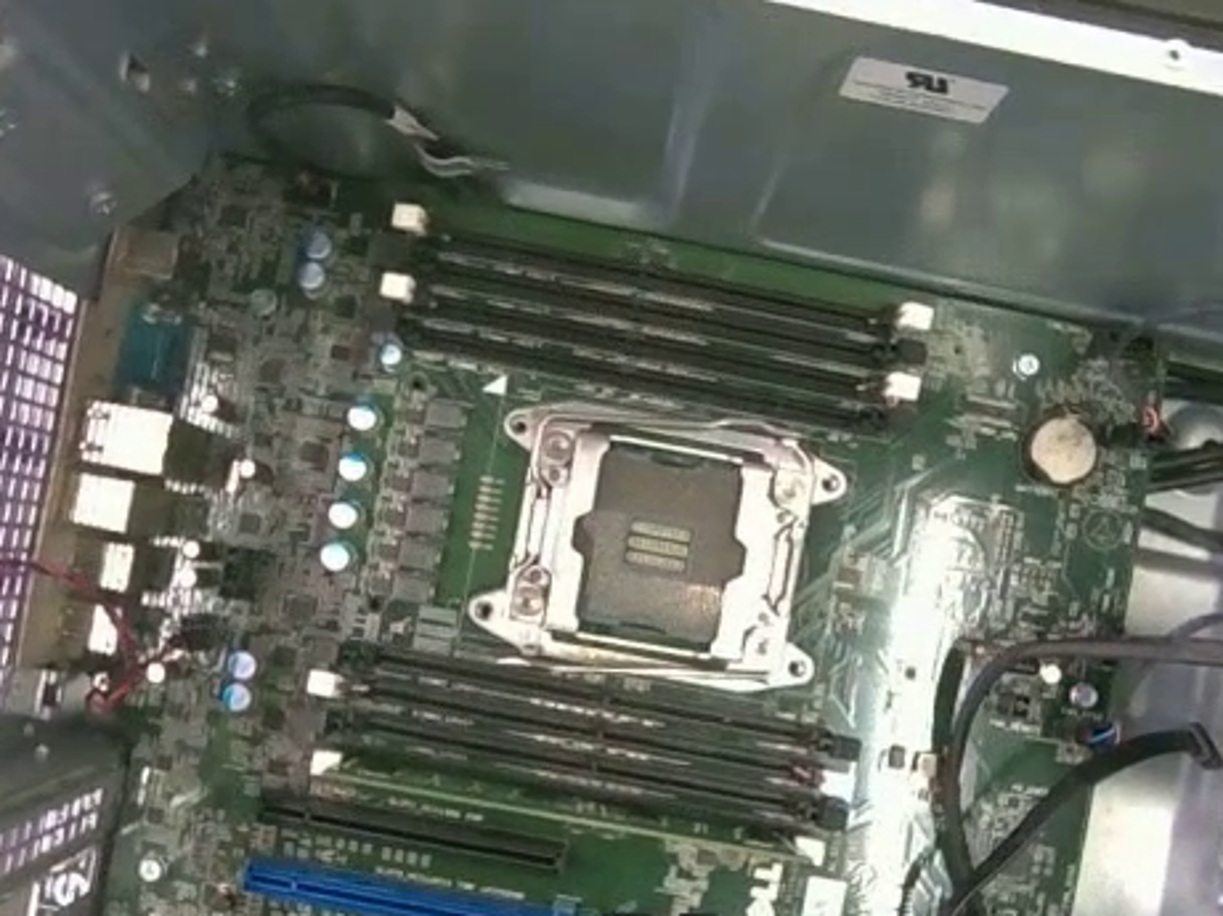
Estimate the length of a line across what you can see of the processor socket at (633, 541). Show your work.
Actual size ≈ 8.5 cm
Edge pixels: (517, 523), (800, 567)
Size in pixels = √((800 − 517)² + (567 − 523)²) = 286 px
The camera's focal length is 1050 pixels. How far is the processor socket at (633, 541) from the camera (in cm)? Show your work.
Depth = focal length × actual size / size in pixels = 1050 × 8.5 / 286 = 31.2 cm
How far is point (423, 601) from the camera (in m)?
0.31
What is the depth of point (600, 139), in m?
0.26
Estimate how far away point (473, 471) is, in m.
0.31
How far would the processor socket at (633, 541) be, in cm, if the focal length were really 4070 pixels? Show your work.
Depth = focal length × actual size / size in pixels = 4070 × 8.5 / 286 = 121.0 cm
